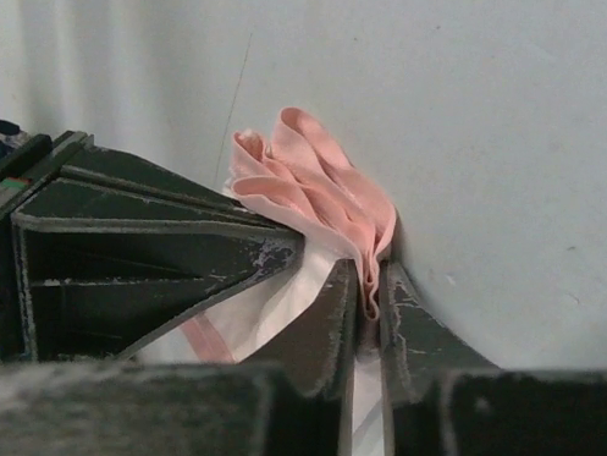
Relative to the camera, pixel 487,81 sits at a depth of 10 cm.
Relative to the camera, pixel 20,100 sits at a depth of 51 cm.
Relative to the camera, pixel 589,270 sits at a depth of 10 cm.
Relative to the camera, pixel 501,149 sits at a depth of 11 cm.
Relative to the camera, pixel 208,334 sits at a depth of 24 cm.
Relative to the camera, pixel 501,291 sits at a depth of 12 cm.
